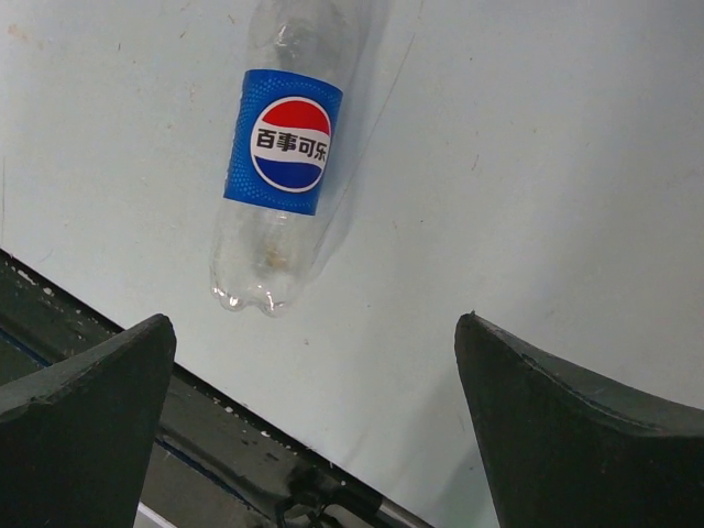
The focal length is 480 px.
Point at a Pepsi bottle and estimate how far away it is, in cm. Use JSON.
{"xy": [306, 32], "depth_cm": 30.6}
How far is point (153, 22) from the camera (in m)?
0.33
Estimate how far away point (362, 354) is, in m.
0.33
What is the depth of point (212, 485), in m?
0.37
